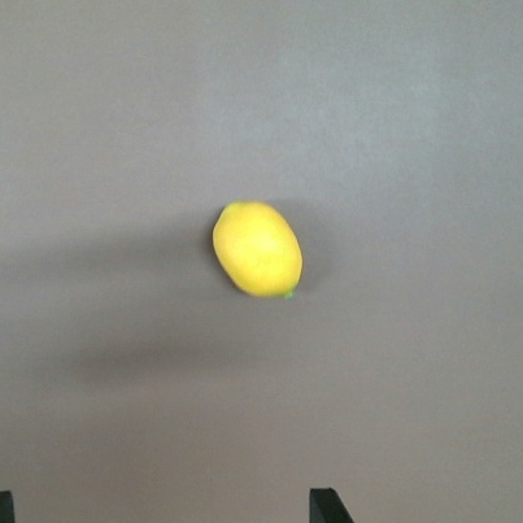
Input: Please work out how wide the lemon is.
Output: My estimate is 6.9 centimetres.
Input: What's the range from the camera to the lemon?
Output: 39.9 centimetres or so.
